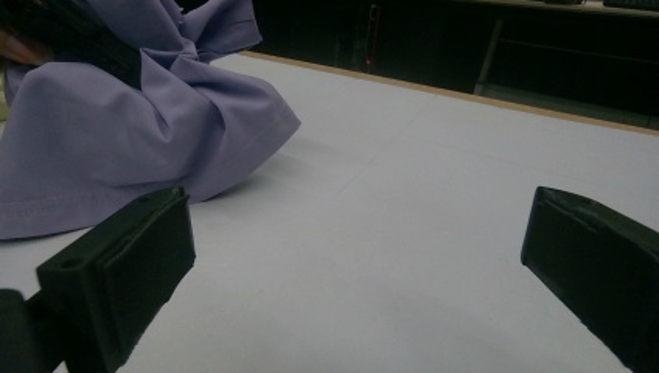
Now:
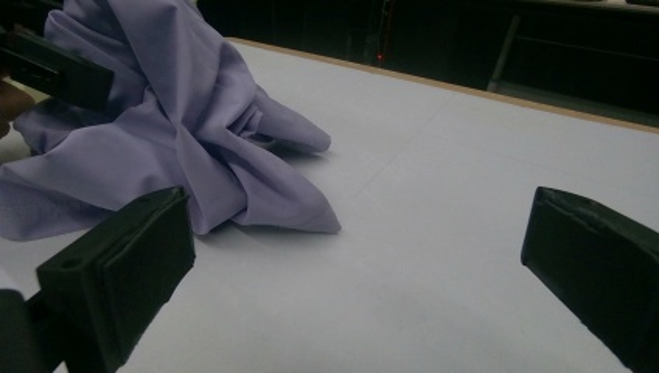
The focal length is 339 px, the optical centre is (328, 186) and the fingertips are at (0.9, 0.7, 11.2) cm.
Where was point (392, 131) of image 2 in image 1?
[373, 133]
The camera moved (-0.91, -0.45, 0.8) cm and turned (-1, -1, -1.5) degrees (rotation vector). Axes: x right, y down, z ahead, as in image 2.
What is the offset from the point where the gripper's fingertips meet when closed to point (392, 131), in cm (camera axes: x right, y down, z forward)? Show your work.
In image 1: (373, 133)
Lens distortion: small
Corrected for the turn = (373, 133) rotated by (1, 1, 1.5) degrees = (381, 128)
Parallax in x = 381 - 392 = -11 px
Pixels from centre = 381 - 328 = 53 px
Depth = (focal length · move right - pixels from centre · move ahead) / parallax = (339 · (-0.91) - 53 · 0.8) / (-11) = (-308.49 - 42.4) / (-11) = -350.89 / (-11) = 31.9 cm
Right of the camera = (x - centre x) · depth / focal length = (392 - 328) · 31.9 / 339 = 6.0 cm
Down from the camera = (y - centre y) · depth / focal length = (131 - 186) · 31.9 / 339 = -5.2 cm
From the fingertips = (right, down, depth) - fingertips = (6.0, -5.2, 31.9) - (0.9, 0.7, 11.2) = (5.1, -5.9, 20.7) cm
Between the fingers? no
